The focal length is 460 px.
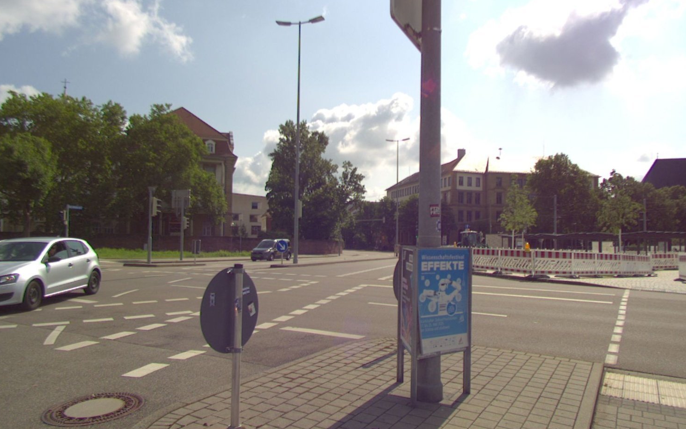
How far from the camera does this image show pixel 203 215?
72.7m

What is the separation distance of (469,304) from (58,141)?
188 ft

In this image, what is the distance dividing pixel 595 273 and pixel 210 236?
65.2m

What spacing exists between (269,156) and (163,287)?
67.4 metres

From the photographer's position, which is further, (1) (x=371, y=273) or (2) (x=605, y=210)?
(2) (x=605, y=210)

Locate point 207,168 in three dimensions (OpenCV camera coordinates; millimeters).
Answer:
(-22157, -7237, 76323)

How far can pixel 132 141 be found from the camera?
201 ft

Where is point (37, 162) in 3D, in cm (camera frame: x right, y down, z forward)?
(-2662, -442, 4110)

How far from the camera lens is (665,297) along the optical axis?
11.8 meters

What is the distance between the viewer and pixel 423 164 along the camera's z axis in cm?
391

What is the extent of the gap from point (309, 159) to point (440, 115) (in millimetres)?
75157

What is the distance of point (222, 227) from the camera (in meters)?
76.2

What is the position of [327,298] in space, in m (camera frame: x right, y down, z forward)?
(-0.36, 1.98, 11.27)

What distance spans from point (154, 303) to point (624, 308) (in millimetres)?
10193

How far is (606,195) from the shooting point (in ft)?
84.0

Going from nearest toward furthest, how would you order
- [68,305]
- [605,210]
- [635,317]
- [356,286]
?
[635,317], [68,305], [356,286], [605,210]

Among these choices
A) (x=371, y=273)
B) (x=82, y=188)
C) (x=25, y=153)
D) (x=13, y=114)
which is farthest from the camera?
(x=82, y=188)

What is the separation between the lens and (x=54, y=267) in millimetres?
10193

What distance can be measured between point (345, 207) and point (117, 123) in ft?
117

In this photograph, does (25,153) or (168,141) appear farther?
(168,141)

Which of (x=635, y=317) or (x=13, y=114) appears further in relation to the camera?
(x=13, y=114)

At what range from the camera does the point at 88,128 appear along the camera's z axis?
183 feet

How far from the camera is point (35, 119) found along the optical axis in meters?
58.2
